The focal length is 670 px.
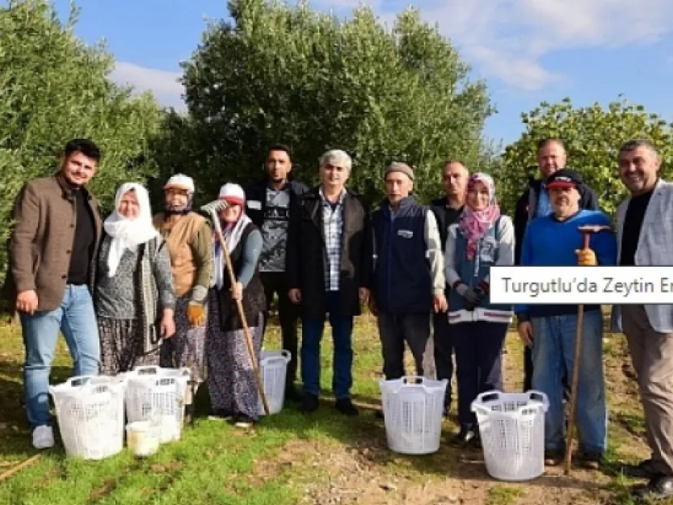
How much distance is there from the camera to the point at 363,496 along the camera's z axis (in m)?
4.94

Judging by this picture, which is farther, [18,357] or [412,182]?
[18,357]

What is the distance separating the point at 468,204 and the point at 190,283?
2566 mm

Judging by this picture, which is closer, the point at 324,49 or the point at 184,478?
the point at 184,478

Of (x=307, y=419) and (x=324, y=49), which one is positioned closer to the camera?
(x=307, y=419)

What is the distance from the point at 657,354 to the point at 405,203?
2.47 m

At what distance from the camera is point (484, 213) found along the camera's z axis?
18.4 ft

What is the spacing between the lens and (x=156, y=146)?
52.0ft

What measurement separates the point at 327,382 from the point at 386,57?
7477mm

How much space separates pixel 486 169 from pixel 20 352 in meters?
11.2

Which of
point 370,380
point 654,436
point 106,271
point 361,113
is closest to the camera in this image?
point 654,436

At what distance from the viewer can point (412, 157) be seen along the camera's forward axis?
13.4 m

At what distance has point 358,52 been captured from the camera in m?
13.1

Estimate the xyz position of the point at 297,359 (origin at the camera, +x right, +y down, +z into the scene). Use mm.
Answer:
(-469, 1301, 8068)

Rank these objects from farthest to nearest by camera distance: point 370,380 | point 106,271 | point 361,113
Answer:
point 361,113 → point 370,380 → point 106,271

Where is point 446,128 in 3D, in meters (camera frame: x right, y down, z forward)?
(2.30, -2.61, 13.99)

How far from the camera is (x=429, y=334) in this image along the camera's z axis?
6270 mm

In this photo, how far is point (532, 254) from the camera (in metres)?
5.43

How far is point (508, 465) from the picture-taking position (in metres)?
5.04

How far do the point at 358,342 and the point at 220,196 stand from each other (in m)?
5.57

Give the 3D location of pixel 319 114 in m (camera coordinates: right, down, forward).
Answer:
(-0.34, -2.75, 13.27)

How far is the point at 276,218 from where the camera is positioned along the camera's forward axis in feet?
22.3

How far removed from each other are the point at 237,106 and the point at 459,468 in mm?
10694
